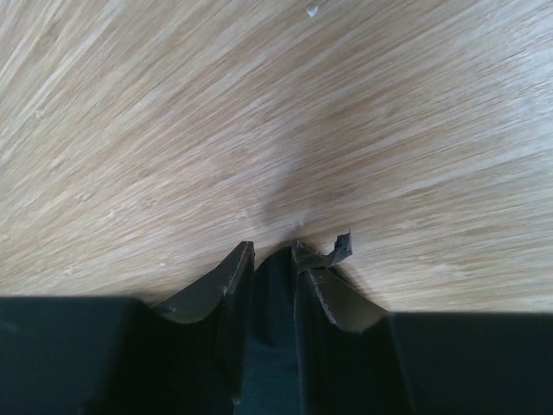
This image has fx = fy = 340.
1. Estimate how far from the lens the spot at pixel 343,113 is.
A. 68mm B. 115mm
B
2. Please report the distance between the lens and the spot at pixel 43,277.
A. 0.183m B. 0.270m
B
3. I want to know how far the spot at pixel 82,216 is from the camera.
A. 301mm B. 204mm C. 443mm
B
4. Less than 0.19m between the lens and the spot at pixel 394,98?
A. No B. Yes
B
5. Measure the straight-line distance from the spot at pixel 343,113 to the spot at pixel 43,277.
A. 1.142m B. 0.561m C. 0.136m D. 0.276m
D
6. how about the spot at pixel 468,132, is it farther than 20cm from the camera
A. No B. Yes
A
